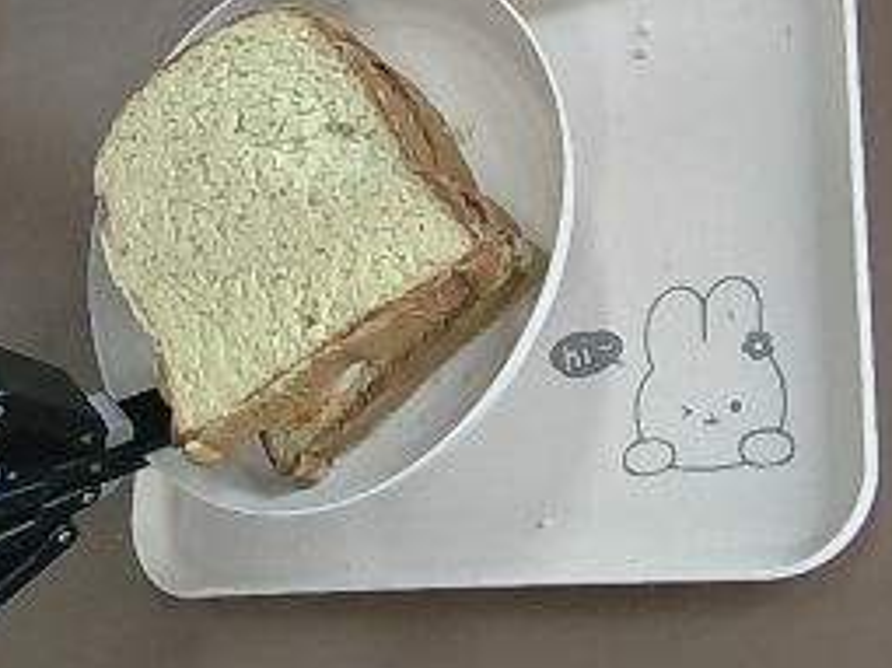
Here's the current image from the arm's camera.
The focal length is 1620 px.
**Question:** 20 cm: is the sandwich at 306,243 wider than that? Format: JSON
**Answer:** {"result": false}

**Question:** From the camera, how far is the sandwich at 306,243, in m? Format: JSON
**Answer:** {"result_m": 0.535}

